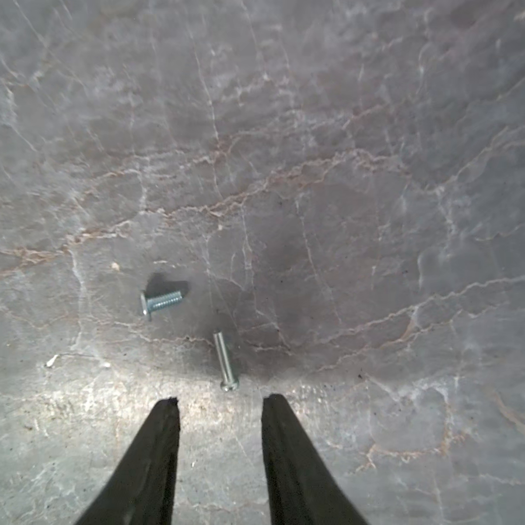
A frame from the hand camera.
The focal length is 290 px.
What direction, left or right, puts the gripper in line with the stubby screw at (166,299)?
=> left
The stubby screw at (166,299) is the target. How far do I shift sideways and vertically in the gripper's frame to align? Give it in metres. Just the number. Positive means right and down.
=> [-0.022, -0.022]
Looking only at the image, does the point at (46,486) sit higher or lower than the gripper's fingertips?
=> lower
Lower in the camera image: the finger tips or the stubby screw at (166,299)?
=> the finger tips
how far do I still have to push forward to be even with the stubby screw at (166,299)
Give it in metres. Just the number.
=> 0.033
